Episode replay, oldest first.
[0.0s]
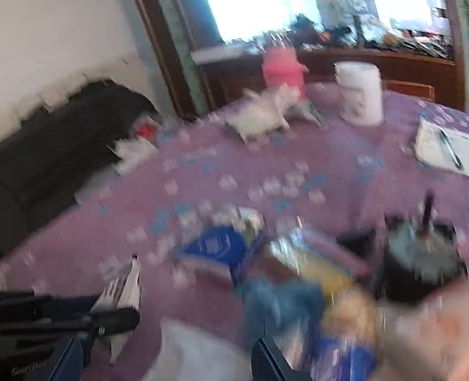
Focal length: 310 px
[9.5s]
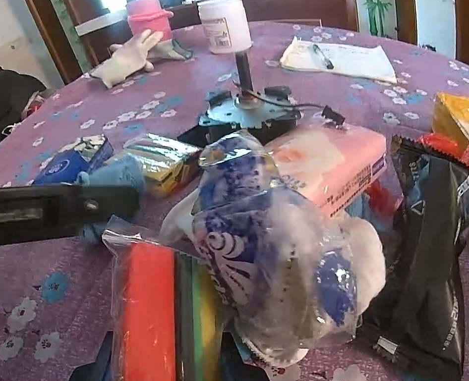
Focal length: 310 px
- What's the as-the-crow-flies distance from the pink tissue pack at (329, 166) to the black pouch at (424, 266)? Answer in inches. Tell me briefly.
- 2.4 inches or so.
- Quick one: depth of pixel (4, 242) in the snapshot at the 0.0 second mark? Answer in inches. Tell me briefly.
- Estimated at 34.2 inches.
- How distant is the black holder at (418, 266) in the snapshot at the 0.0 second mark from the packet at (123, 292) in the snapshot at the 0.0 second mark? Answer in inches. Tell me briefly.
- About 8.3 inches apart.
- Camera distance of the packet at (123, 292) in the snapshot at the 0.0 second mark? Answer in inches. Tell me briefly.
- Approximately 8.2 inches.
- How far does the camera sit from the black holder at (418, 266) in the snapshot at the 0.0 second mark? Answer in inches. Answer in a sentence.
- Its depth is about 6.5 inches.
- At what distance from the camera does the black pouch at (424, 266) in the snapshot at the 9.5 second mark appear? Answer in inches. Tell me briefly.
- Approximately 4.4 inches.
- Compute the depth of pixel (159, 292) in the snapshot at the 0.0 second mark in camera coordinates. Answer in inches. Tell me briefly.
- Around 9.8 inches.
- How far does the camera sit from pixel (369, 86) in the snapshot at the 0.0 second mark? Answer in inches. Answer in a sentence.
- It's roughly 19.5 inches from the lens.
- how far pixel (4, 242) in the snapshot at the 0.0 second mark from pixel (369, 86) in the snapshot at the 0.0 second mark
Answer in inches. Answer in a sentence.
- I get 46.9 inches.
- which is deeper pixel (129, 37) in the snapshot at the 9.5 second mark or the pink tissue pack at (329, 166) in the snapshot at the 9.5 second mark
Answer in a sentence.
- Pixel (129, 37) in the snapshot at the 9.5 second mark is further away.
